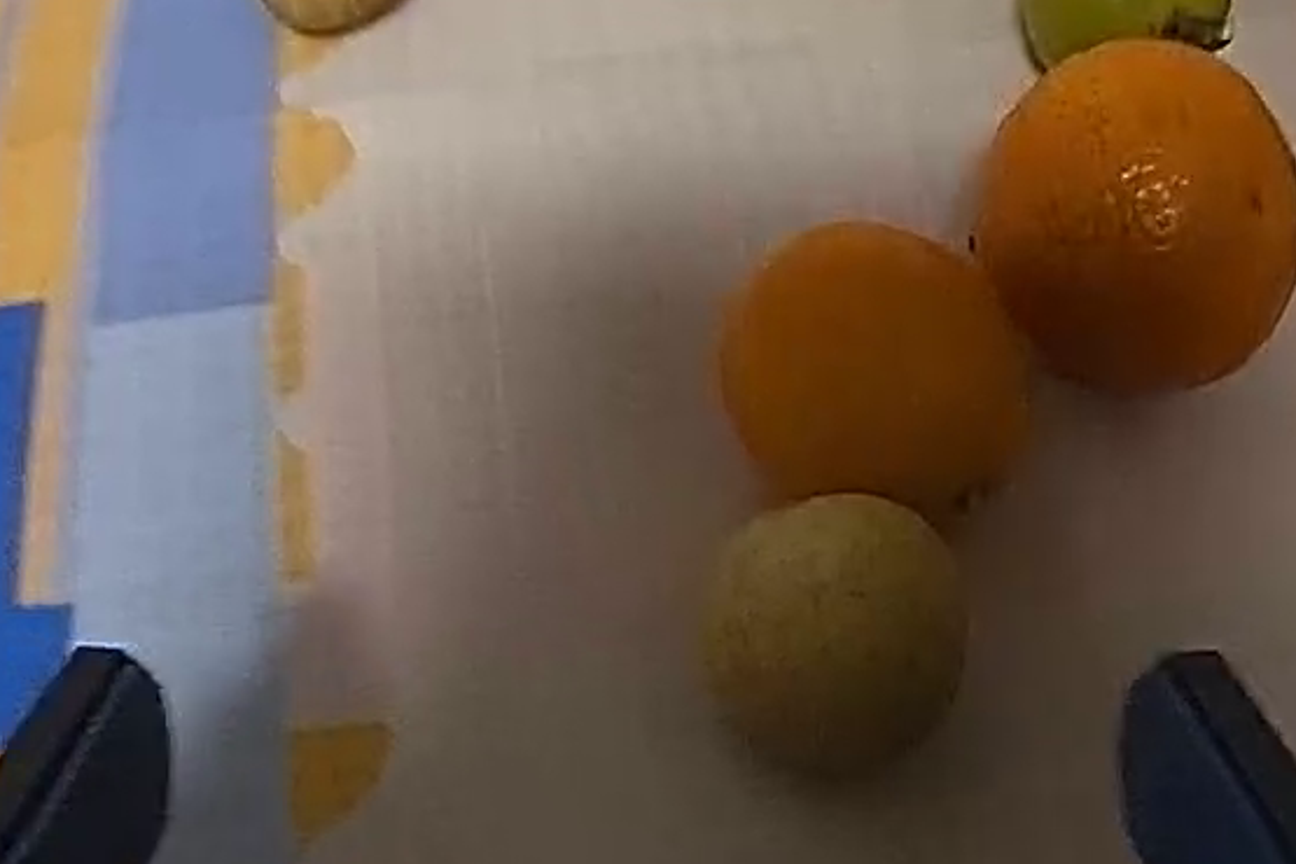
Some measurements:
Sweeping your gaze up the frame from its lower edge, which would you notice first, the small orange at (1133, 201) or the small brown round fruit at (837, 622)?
The small brown round fruit.
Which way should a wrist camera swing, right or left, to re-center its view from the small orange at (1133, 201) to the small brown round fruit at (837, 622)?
Left.
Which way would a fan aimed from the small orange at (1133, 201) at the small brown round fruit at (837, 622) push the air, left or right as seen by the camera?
Left.
